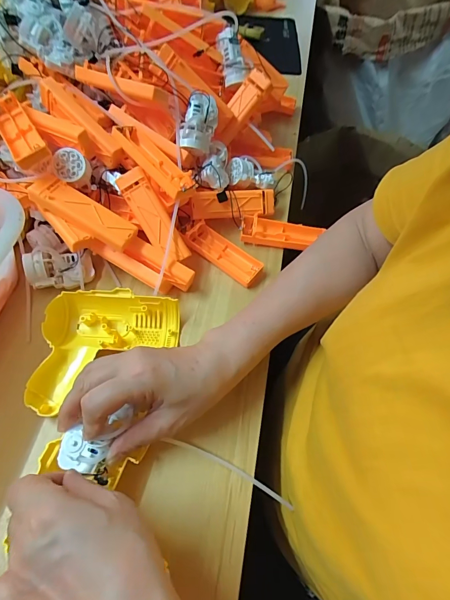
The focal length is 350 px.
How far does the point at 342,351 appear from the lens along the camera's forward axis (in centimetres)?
25.6

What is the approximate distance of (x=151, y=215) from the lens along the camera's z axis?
1.229ft

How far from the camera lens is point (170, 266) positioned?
1.236 feet

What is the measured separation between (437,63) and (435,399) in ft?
4.14

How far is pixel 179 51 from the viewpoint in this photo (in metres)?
0.45

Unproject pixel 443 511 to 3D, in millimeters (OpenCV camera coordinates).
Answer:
(107, 103, 170)

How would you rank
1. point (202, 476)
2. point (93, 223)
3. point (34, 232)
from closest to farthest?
point (202, 476) → point (93, 223) → point (34, 232)

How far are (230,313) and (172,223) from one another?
0.12 metres

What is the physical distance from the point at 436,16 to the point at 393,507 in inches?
49.64

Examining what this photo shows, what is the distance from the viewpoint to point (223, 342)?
12.02 inches

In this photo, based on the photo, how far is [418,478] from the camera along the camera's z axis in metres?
0.18

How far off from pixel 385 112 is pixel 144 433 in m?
1.21

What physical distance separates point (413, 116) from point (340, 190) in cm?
33.8

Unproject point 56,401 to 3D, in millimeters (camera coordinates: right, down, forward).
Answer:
(-158, 96, 328)

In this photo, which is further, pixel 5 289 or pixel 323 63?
pixel 323 63

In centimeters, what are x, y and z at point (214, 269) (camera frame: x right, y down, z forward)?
(-1.3, -3.7, 42.0)

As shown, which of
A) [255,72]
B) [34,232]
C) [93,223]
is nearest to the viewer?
[93,223]

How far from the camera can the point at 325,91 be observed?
3.477 ft

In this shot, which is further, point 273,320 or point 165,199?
point 165,199

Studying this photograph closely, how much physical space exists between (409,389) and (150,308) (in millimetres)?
253

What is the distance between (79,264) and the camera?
0.39 metres

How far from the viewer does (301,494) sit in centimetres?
29.3

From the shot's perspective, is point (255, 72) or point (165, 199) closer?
point (165, 199)
